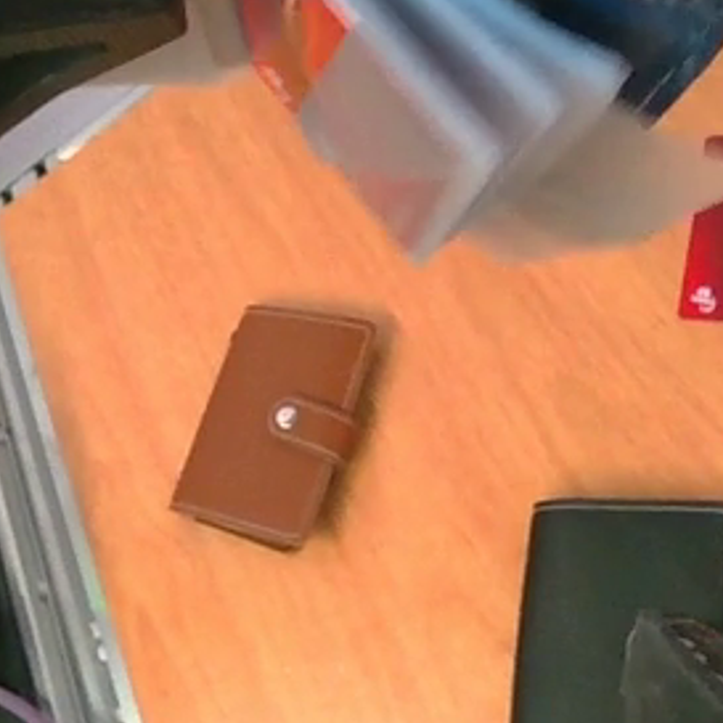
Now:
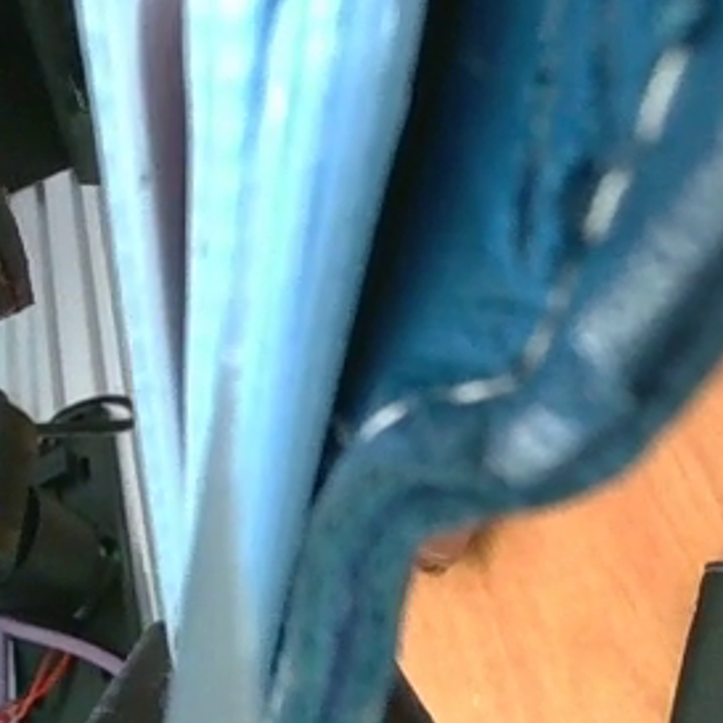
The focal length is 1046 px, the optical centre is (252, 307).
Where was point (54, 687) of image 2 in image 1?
out of view
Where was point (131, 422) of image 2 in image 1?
out of view
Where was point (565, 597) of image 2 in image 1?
[413, 555]
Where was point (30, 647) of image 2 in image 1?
out of view
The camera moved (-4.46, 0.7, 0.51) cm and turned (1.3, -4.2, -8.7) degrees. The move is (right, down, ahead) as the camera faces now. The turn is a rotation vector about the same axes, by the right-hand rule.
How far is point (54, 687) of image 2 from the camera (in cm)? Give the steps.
Match in image 1: out of view, so can't triangulate
Estimated depth ≈ 49.0 cm
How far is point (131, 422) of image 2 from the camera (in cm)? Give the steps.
Match in image 1: out of view, so can't triangulate
Estimated depth ≈ 56.1 cm
